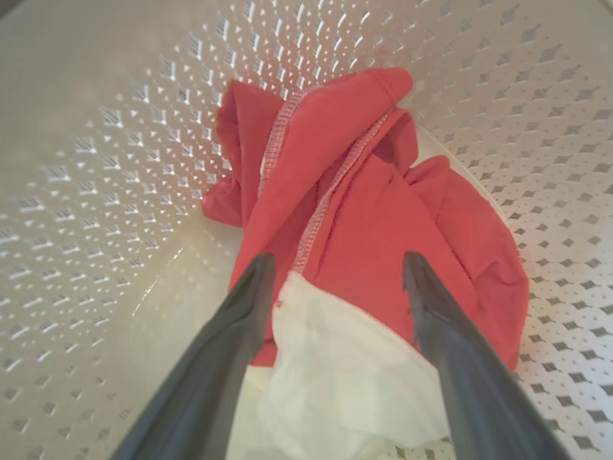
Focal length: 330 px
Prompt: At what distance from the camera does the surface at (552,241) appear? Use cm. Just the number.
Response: 17.3

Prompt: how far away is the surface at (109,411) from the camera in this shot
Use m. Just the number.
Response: 0.184

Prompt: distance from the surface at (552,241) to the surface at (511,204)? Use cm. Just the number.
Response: 3.2

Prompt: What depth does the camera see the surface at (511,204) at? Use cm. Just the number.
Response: 18.9

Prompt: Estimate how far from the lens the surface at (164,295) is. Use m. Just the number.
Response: 0.201

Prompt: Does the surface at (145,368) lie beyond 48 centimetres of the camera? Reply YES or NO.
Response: NO

